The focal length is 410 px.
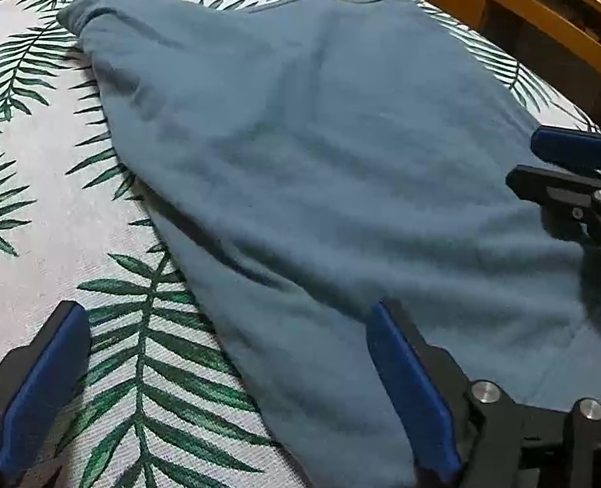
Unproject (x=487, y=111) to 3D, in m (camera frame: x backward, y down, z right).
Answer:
(-0.198, -0.067, 0.103)

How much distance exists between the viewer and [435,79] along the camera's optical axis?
20.6 centimetres

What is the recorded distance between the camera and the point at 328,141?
6.27 inches

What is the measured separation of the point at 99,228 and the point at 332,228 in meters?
0.08

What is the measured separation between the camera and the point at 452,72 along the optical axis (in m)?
0.21

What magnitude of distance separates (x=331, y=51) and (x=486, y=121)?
0.09m

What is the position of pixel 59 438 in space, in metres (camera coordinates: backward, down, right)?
(-0.092, 0.057, -0.064)

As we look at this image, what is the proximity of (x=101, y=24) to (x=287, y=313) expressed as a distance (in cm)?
16.9

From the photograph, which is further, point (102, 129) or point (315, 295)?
point (102, 129)

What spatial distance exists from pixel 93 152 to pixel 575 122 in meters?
0.30

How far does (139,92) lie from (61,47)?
10.3cm

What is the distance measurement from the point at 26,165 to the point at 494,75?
0.28 metres

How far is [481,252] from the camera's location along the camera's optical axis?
139 mm

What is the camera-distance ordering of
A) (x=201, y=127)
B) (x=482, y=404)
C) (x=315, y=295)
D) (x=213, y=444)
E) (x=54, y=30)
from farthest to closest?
(x=54, y=30) > (x=201, y=127) > (x=315, y=295) > (x=213, y=444) > (x=482, y=404)

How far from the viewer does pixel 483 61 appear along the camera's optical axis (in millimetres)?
257

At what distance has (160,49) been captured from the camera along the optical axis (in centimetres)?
16.9

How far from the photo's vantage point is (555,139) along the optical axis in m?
0.17

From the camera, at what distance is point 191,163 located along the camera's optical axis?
14.0 centimetres

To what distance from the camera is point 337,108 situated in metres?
0.17

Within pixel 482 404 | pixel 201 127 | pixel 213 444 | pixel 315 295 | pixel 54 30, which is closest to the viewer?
pixel 482 404

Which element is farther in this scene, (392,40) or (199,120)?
(392,40)

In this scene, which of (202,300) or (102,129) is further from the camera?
(102,129)

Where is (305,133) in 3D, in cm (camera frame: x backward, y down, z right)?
(-16.0, -4.4, 0.3)
